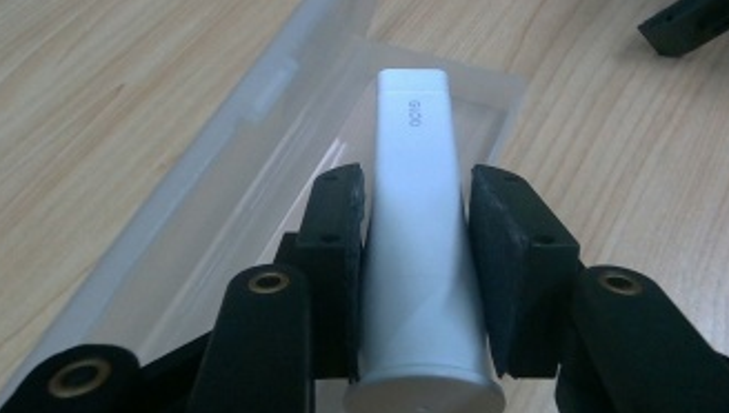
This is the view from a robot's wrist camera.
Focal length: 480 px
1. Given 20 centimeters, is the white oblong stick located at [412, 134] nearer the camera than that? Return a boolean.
true
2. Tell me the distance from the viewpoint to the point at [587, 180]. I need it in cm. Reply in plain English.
Seen from the camera, the point at [587, 180] lies at a depth of 18.2 centimeters.
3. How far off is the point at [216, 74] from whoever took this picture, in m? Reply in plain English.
The z-distance from the camera to the point at [216, 74] is 0.239 meters.
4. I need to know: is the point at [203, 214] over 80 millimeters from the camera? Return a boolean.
true
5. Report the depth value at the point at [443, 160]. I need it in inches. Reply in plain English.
Relative to the camera, the point at [443, 160] sits at a depth of 4.5 inches.
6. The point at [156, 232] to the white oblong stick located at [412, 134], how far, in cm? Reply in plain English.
In the real scene, the point at [156, 232] and the white oblong stick located at [412, 134] are separated by 6.5 centimeters, point to point.
